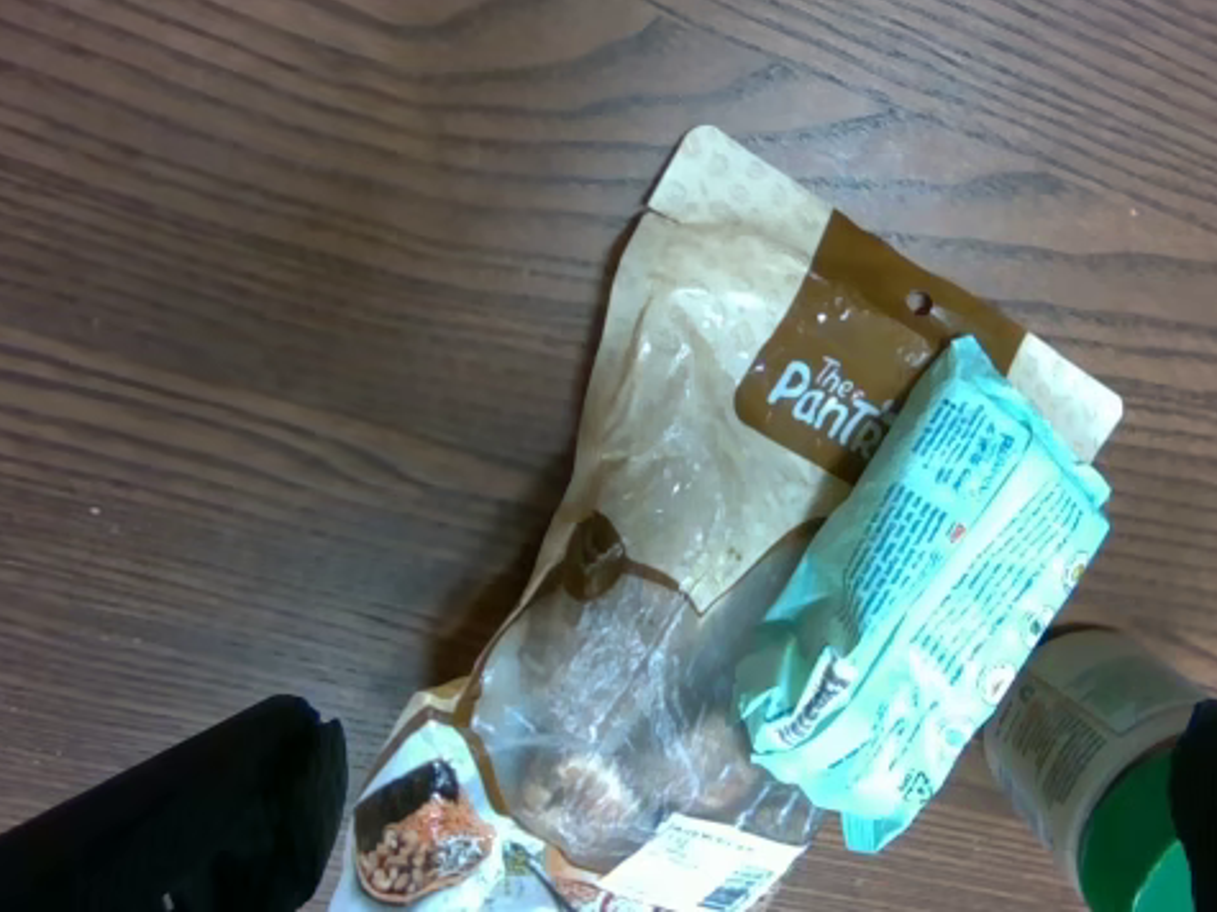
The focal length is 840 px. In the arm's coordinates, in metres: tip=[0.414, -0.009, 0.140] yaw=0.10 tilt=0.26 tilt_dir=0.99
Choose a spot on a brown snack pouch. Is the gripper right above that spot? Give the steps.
Brown snack pouch: at (567, 782)
Spot straight below the gripper: (646, 470)
Offset right in the image ≈ -0.023 m
Offset up in the image ≈ -0.087 m
Image right, in the arm's axes = (cos(yaw), sin(yaw)) = (cos(0.10), sin(0.10)) = (0.995, 0.100)
Image up, in the arm's axes = (-sin(yaw), cos(yaw)) = (-0.100, 0.995)
Move = offset right × image right + offset up × image up = -0.023 × (0.995, 0.100) + (-0.087) × (-0.100, 0.995) = (-0.014, -0.089) m
Goal = tip + move = (0.414, -0.009) + (-0.014, -0.089) = (0.400, -0.098) m
Distance to move = √((-0.014)² + (-0.089)²) = 0.090 m
Lined up (within 0.02 m)? 0.090 ≥ 0.02, so no
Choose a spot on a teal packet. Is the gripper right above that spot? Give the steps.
Teal packet: at (921, 600)
Spot straight below the gripper: (646, 470)
Offset right in the image ≈ 0.069 m
Offset up in the image ≈ -0.034 m
Image right, in the arm's axes = (cos(yaw), sin(yaw)) = (cos(0.10), sin(0.10)) = (0.995, 0.100)
Image up, in the arm's axes = (-sin(yaw), cos(yaw)) = (-0.100, 0.995)
Move = offset right × image right + offset up × image up = 0.069 × (0.995, 0.100) + (-0.034) × (-0.100, 0.995) = (0.072, -0.027) m
Goal = tip + move = (0.414, -0.009) + (0.072, -0.027) = (0.486, -0.036) m
Distance to move = √(0.072² + (-0.027)²) = 0.077 m
Lined up (within 0.02 m)? 0.077 ≥ 0.02, so no
